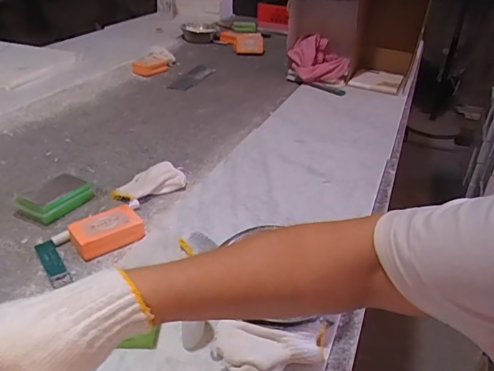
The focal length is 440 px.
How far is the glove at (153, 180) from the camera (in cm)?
75.4
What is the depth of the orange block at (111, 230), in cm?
63.6
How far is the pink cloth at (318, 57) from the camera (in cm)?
130.3
